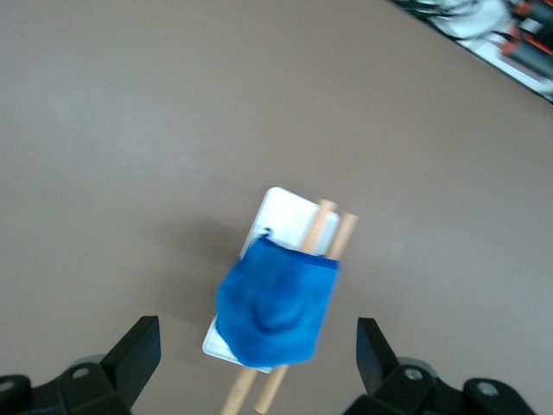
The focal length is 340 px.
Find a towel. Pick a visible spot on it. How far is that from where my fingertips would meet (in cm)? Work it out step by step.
Where the fingertips would meet: at (258, 337), depth ≈ 16.4 cm
Towel: at (273, 296), depth ≈ 33.7 cm
Forward = object depth − fingertip depth = 33.7 − 16.4 = 17.3 cm
Right of the fingertips ≈ 0.5 cm
Down from the fingertips ≈ 2.3 cm
Distance = √(forward² + right² + down²) = √(17.3² + 0.5² + 2.3²) = 17.5 cm
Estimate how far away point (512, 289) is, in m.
0.555
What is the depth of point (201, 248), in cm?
43.9
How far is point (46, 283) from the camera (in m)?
0.399
